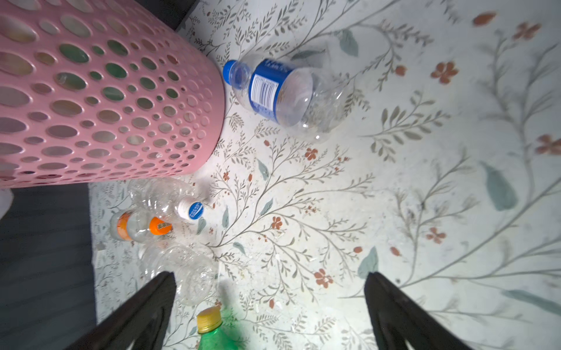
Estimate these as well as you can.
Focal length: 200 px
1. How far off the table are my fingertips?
12.9 centimetres.
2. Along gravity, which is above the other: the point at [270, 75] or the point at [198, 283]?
The point at [270, 75].
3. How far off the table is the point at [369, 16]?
0.0 centimetres.
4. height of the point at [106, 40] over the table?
15.3 centimetres.
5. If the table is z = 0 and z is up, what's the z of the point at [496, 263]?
0.0 centimetres.
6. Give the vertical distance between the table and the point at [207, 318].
3.9 centimetres.
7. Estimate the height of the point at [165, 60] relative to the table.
9.9 centimetres.
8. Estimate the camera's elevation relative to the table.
20.8 centimetres.
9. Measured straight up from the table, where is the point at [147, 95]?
11.6 centimetres.
